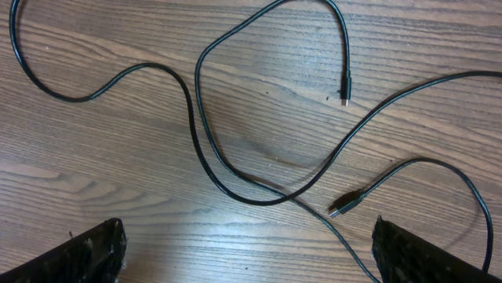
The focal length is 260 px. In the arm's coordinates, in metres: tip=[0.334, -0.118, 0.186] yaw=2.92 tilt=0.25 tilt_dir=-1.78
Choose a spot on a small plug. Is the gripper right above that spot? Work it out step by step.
Small plug: pixel (347, 201)
Where the gripper would land: (251, 137)
Offset right in the picture ≈ 0.111 m
Offset up in the picture ≈ -0.072 m
Picture right, in the arm's axes = (cos(yaw), sin(yaw)) = (cos(2.92), sin(2.92)) = (-0.976, 0.220)
Picture up, in the arm's axes = (-sin(yaw), cos(yaw)) = (-0.220, -0.976)
Move = offset right × picture right + offset up × picture up = 0.111 × (-0.976, 0.220) + (-0.072) × (-0.220, -0.976) = (-0.092, 0.095) m
Target = tip + move = (0.334, -0.118) + (-0.092, 0.095) = (0.242, -0.023) m
Length of the move = √((-0.092)² + 0.095²) = 0.132 m
Lined up (within 0.02 m)? 0.132 ≥ 0.02, so no
